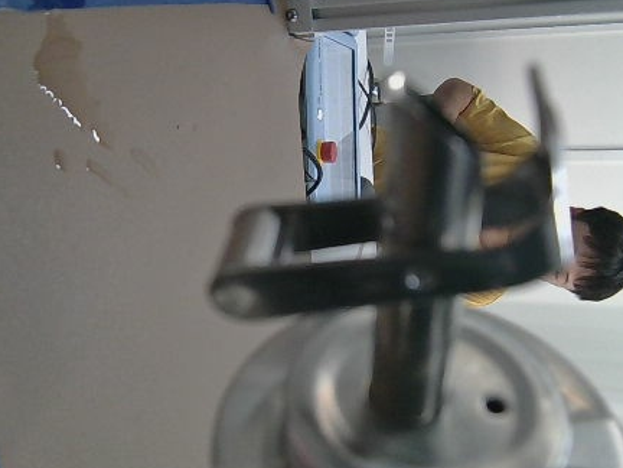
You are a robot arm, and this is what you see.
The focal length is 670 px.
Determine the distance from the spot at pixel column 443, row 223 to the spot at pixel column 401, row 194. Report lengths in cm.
0.9cm.
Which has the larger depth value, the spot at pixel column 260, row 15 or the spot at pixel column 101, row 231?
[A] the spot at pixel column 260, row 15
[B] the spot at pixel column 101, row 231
[A]
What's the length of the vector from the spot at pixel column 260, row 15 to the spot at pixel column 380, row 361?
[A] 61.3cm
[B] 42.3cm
[B]
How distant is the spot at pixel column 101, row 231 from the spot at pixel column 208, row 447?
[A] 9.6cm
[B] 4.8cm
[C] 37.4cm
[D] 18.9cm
[D]
